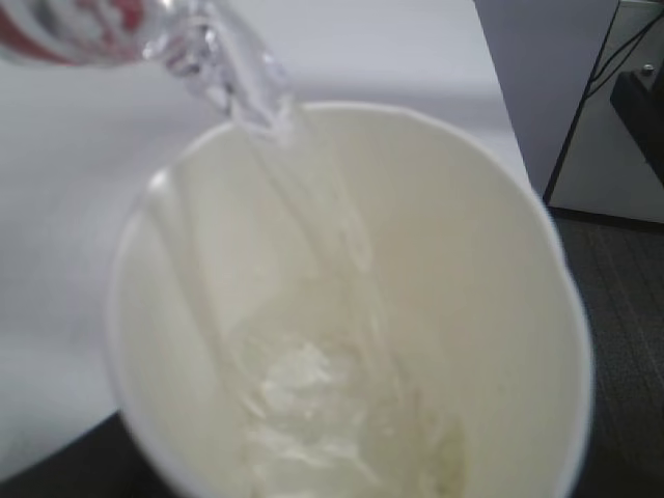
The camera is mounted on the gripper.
Question: I want to know how far the point at (628,429) is from the point at (346,58).
Options: 153 centimeters | 87 centimeters | 50 centimeters | 28 centimeters
Answer: 87 centimeters

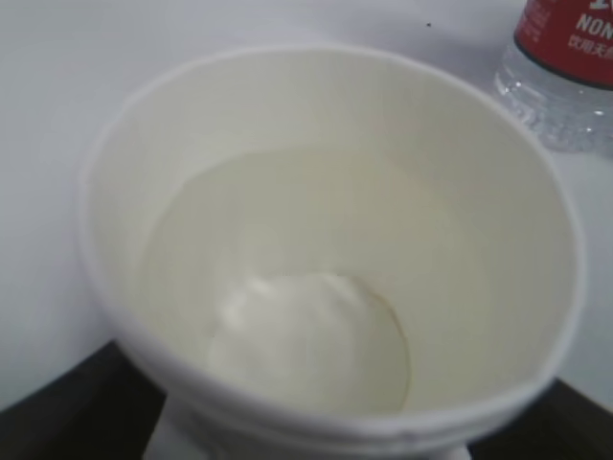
Question: I want to know how far the point at (53,346) is from the point at (14,303).
Options: 1 centimeter | 2 centimeters
Answer: 2 centimeters

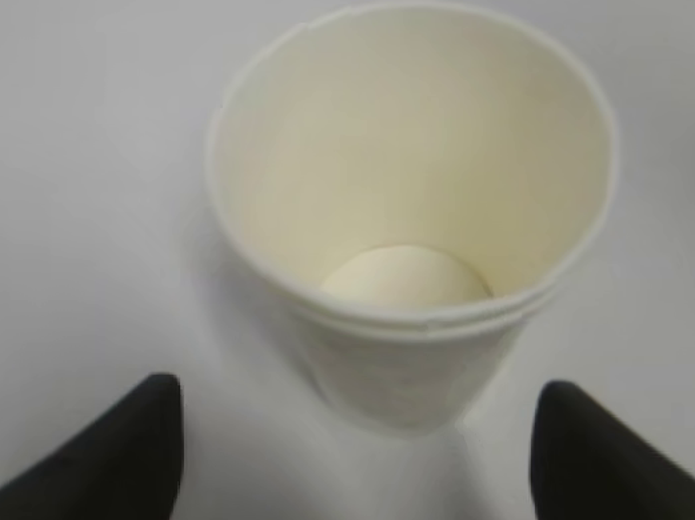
Question: I want to know how far the point at (47,342) is from the cup at (411,271).
Options: 11 centimeters | 7 centimeters
Answer: 11 centimeters

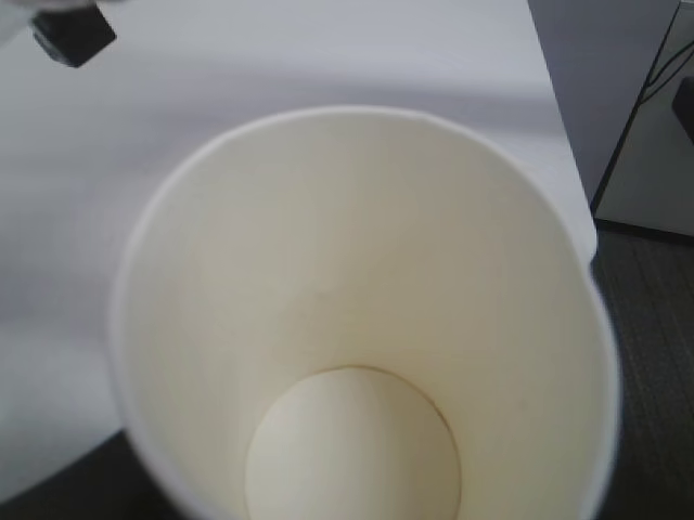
Question: I want to know how far the point at (660,157) is from the point at (598,160).
Options: 8 centimeters | 6 centimeters | 12 centimeters | 4 centimeters
Answer: 12 centimeters

